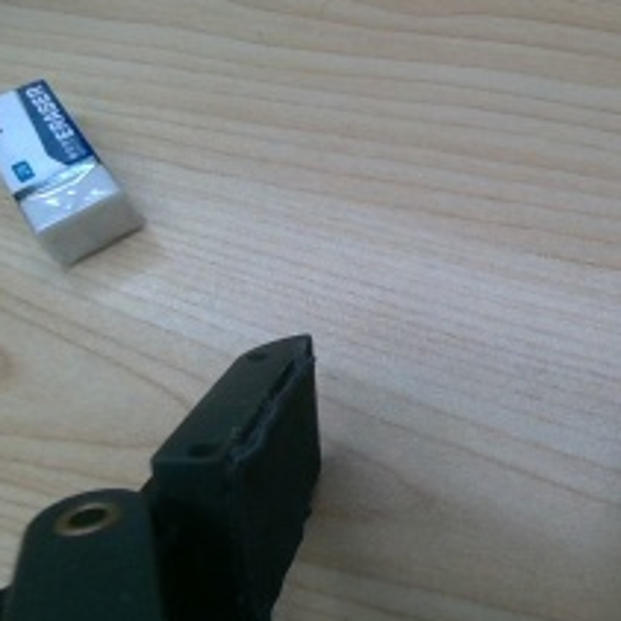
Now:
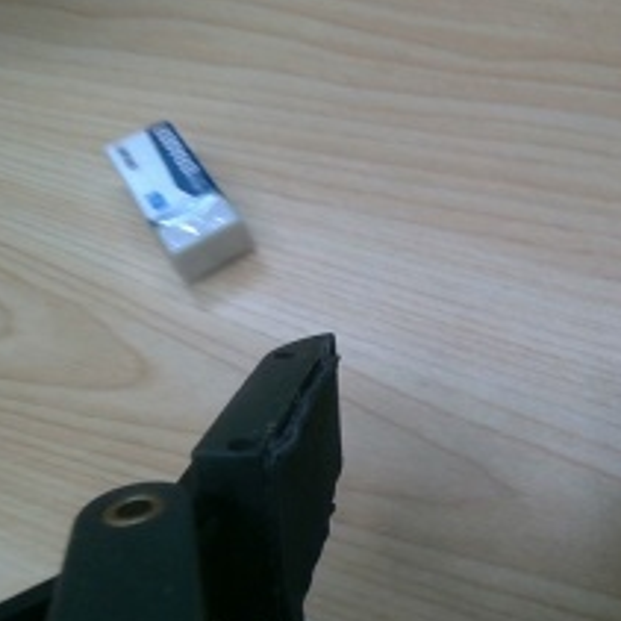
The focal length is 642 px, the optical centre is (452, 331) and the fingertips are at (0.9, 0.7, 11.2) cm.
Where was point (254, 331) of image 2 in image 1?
[138, 320]
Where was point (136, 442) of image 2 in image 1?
out of view
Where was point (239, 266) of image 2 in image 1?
[125, 246]
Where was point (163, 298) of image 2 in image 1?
[34, 284]
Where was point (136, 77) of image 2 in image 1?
[16, 33]
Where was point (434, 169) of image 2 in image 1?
[351, 135]
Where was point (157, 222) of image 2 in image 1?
[21, 194]
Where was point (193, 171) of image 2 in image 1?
[67, 136]
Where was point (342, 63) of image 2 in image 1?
[253, 18]
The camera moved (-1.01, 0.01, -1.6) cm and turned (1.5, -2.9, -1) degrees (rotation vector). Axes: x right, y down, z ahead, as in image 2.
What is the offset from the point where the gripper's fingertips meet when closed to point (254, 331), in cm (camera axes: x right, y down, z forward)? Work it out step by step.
Match in image 1: (138, 320)
Lens distortion: small
Without the rotation = (138, 320) rotated by (-1.5, 2.9, 1) degrees = (177, 332)
Disparity in x = 177 - 254 = -77 px
Pixels from centre = 177 - 452 = -275 px
Depth = (focal length × move right - pixels from centre × move ahead) / disparity = (642 × (-1.01) - (-275) × (-1.6)) / (-77) = (-648.42 - 440) / (-77) = -1088.42 / (-77) = 14.1 cm
Right of the camera = (x - centre x) × depth / focal length = (254 - 452) × 14.1 / 642 = -4.3 cm
Down from the camera = (y - centre y) × depth / focal length = (331 - 331) × 14.1 / 642 = 0.0 cm
Offset = (right, down, depth) - fingertips = (-4.3, 0.0, 14.1) - (0.9, 0.7, 11.2) = (-5.2, -0.7, 2.9) cm
If I closed now, would that point be between the fingertips? no
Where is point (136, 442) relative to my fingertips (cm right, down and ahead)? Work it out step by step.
Match in image 1: out of view, so can't triangulate
Estimated depth ≈ 12.8 cm
Right of the camera = (x - centre x) × depth / focal length = (136 - 452) × 12.8 / 642 = -6.3 cm
Down from the camera = (y - centre y) × depth / focal length = (442 - 331) × 12.8 / 642 = 2.2 cm
Offset = (right, down, depth) - fingertips = (-6.3, 2.2, 12.8) - (0.9, 0.7, 11.2) = (-7.2, 1.5, 1.6) cm
If I closed now, would that point be between the fingertips? no
